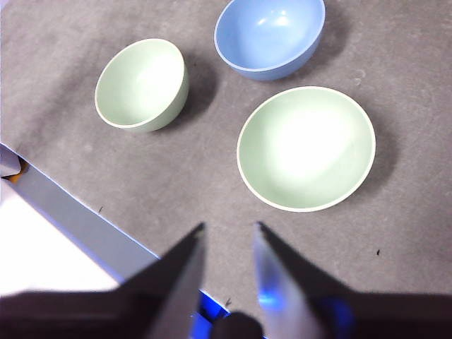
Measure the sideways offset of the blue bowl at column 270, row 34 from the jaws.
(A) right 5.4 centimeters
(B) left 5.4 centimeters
(A) right 5.4 centimeters
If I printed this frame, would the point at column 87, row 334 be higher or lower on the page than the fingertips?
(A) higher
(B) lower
(B) lower
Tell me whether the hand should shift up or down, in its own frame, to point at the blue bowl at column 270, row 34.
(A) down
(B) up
(B) up
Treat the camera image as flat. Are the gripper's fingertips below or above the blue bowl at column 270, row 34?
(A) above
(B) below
(B) below
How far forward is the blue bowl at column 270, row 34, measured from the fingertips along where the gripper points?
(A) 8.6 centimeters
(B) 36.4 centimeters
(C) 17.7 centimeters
(B) 36.4 centimeters
